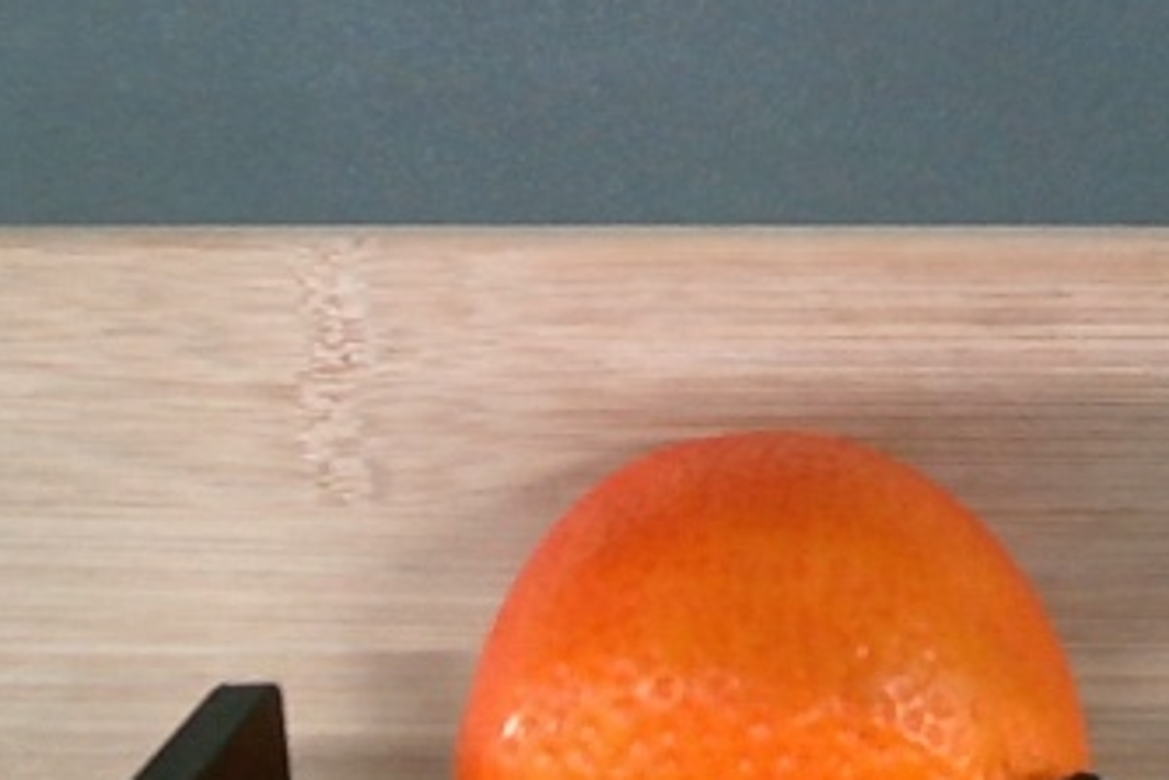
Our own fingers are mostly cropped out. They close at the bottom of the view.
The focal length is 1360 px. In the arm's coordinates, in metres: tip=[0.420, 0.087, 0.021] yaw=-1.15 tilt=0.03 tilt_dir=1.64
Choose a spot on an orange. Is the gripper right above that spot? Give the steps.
Orange: at (768, 750)
Spot straight below the gripper: (688, 768)
Offset right in the picture ~ 0.012 m
Offset up in the picture ~ 0.019 m
Picture right, in the arm's axes = (cos(yaw), sin(yaw)) = (cos(-1.15), sin(-1.15)) = (0.408, -0.913)
Picture up, in the arm's axes = (-sin(yaw), cos(yaw)) = (0.913, 0.408)
Move = offset right * picture right + offset up * picture up = 0.012 * (0.408, -0.913) + 0.019 * (0.913, 0.408) = (0.022, -0.003) m
Goal = tip + move = (0.420, 0.087) + (0.022, -0.003) = (0.442, 0.084) m
Length of the move = sqrt(0.022**2 + (-0.003)**2) = 0.022 m
Lined up (within 0.02 m)? 0.022 >= 0.02, so no
